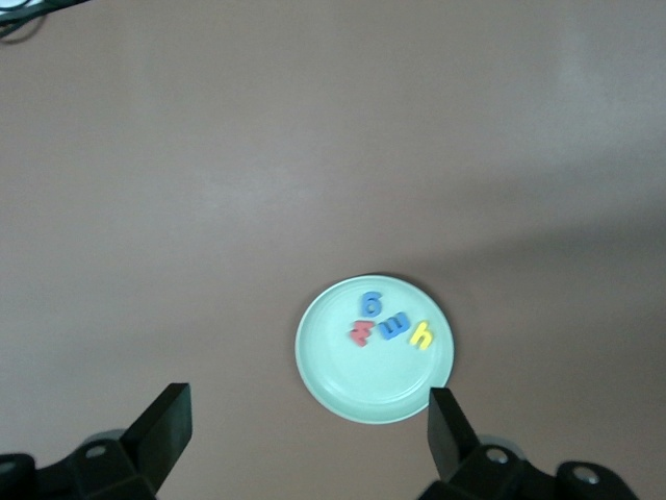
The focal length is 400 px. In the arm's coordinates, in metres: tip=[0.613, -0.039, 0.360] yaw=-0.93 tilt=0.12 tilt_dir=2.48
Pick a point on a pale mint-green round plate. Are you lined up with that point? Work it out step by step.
Pale mint-green round plate: at (378, 382)
Going straight down, the gripper lands at: (362, 267)
Gap right in the image: about 0.019 m
Gap up in the image: about -0.157 m
Image right, in the arm's axes = (cos(yaw), sin(yaw)) = (cos(-0.93), sin(-0.93)) = (0.598, -0.802)
Image up, in the arm's axes = (-sin(yaw), cos(yaw)) = (0.802, 0.598)
Move = gap right * image right + gap up * image up = 0.019 * (0.598, -0.802) + (-0.157) * (0.802, 0.598) = (-0.115, -0.109) m
New position = tip + move = (0.613, -0.039) + (-0.115, -0.109) = (0.498, -0.148) m
Length of the move = sqrt((-0.115)^2 + (-0.109)^2) = 0.158 m
Lined up (within 0.02 m)? 0.158 >= 0.02, so no
